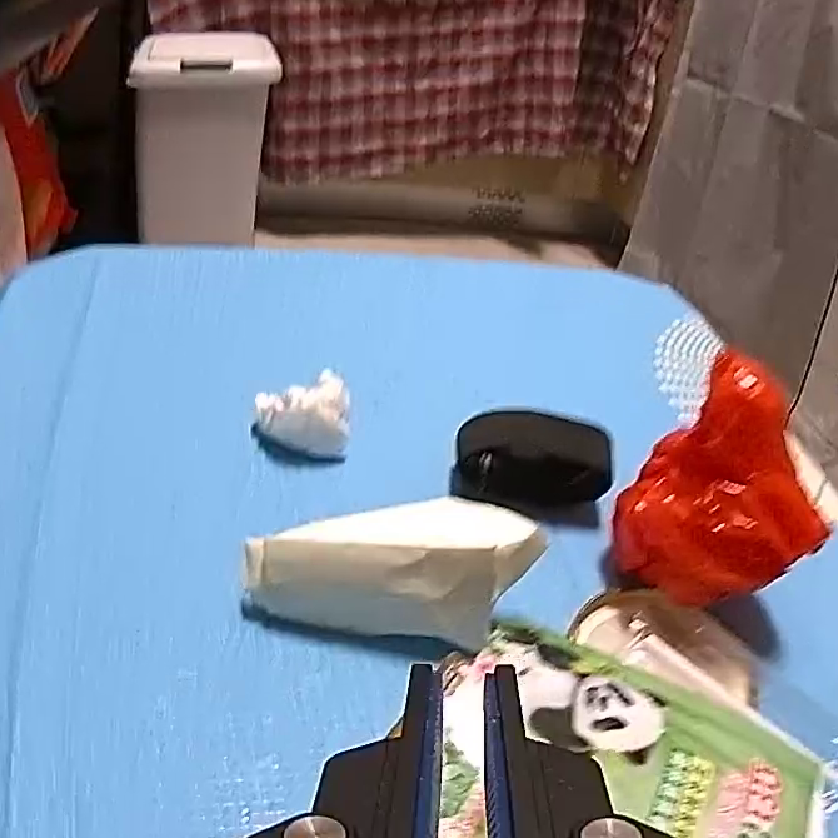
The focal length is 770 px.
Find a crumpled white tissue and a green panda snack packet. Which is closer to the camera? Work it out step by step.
Crumpled white tissue: pixel (307, 415), depth ≈ 32.3 cm
Green panda snack packet: pixel (667, 769), depth ≈ 20.0 cm
Compare the depths: 20.0 < 32.3
Closer: green panda snack packet
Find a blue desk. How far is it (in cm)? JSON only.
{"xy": [29, 619], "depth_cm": 24.0}
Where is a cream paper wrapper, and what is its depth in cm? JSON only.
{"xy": [392, 572], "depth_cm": 25.0}
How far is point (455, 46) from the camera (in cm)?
103.4
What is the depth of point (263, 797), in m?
0.215
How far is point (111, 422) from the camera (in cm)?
32.6
